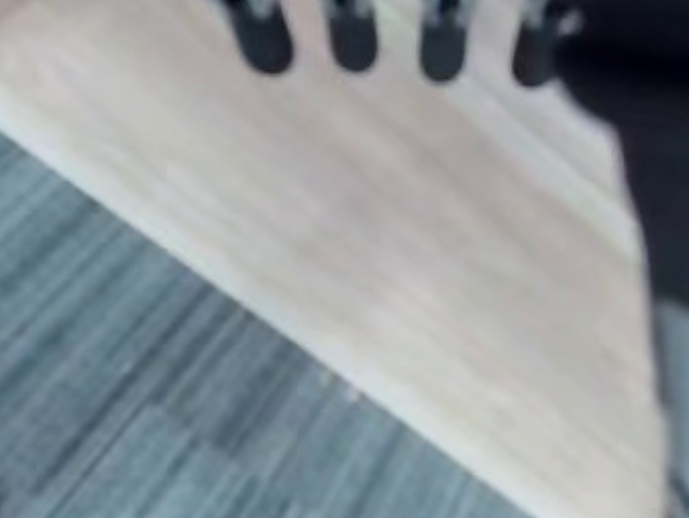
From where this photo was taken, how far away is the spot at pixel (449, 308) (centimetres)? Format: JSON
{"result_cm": 61.6}
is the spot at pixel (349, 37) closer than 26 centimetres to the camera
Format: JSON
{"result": true}
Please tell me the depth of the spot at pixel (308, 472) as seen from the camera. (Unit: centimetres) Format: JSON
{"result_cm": 61.2}
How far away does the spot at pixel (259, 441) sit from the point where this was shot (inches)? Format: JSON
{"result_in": 23.9}
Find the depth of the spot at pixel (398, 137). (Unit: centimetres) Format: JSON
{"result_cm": 63.8}
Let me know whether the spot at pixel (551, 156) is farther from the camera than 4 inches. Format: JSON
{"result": true}
